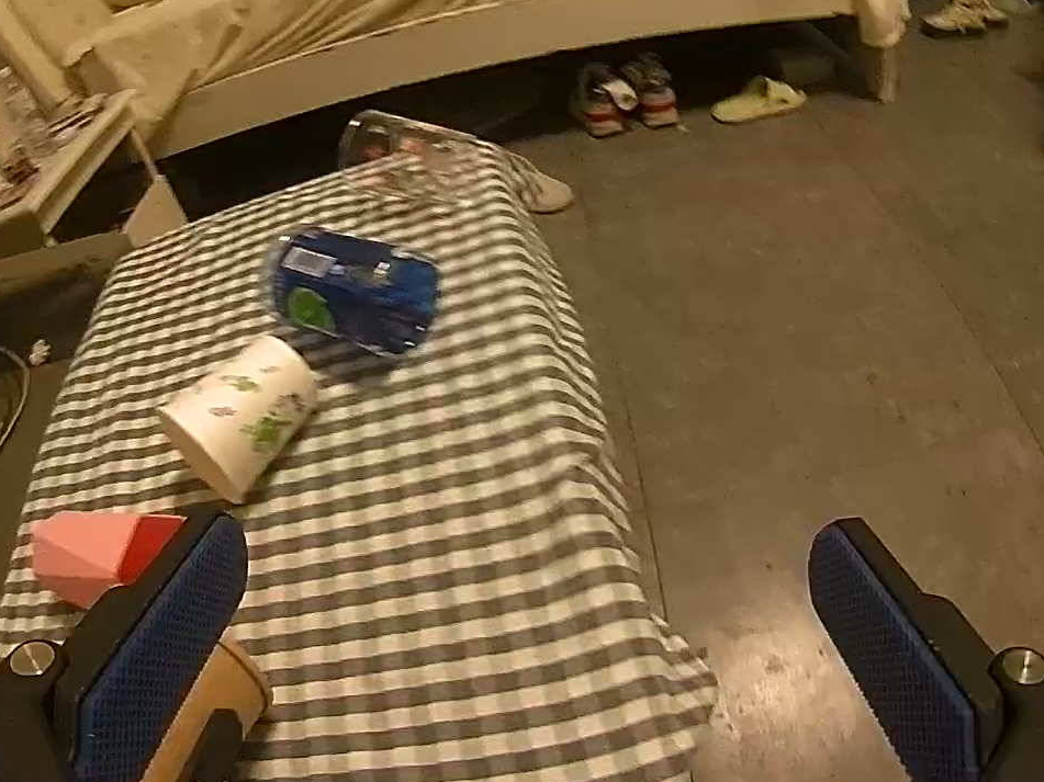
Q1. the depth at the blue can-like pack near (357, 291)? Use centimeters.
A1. around 38.4 centimeters

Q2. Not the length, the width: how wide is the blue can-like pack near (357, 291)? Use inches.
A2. around 2.4 inches

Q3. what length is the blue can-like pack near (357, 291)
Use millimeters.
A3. around 110 millimeters

